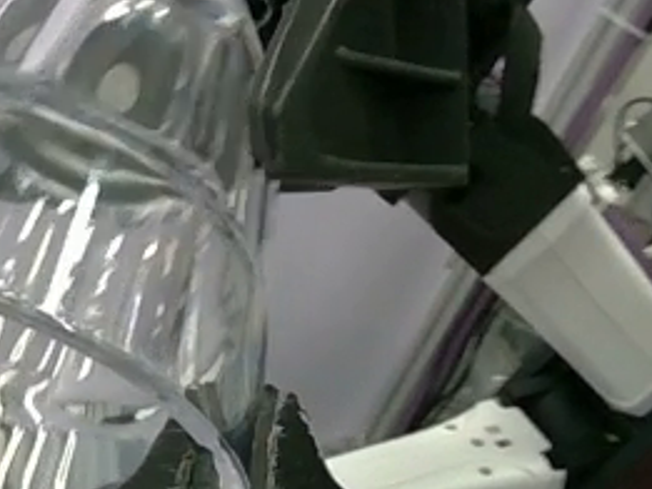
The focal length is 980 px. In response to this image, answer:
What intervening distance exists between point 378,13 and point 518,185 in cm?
17.6

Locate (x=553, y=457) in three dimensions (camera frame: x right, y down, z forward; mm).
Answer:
(120, 114, 516)

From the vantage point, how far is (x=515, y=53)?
0.344 metres

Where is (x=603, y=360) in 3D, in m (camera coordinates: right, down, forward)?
(0.133, 0.056, 0.472)

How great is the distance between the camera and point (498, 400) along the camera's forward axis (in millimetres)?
548

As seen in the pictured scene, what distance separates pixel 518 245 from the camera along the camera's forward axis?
1.295 feet

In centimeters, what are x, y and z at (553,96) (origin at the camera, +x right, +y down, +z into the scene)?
(16.4, -10.7, 71.7)

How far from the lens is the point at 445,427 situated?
52.8 centimetres

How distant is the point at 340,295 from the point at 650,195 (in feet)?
0.798

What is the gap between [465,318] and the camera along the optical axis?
2.522 feet

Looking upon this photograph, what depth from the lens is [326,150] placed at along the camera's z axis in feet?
0.595

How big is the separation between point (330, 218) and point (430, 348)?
5.45 inches

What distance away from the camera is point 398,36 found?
0.219 metres

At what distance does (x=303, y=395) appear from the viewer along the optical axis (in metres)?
0.812

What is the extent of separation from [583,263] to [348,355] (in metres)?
0.398

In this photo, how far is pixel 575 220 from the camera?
0.403 metres
